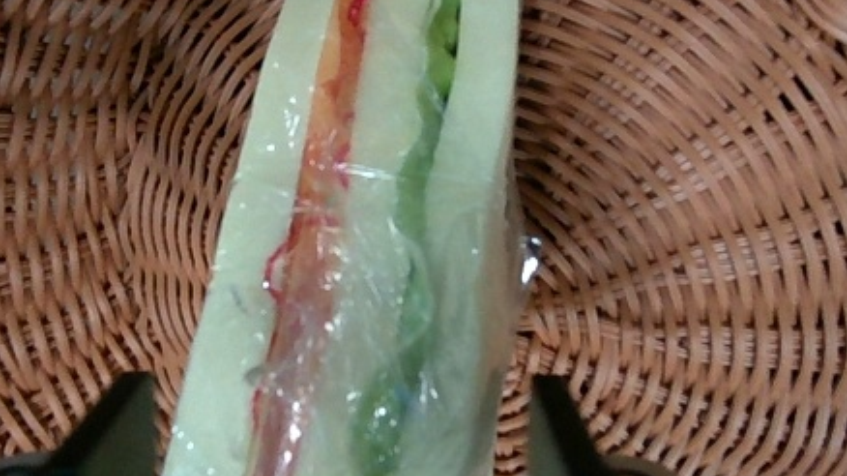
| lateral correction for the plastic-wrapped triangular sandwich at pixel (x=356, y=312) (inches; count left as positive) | -0.2 |
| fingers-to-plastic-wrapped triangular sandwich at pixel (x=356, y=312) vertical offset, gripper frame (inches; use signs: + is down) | -1.3 |
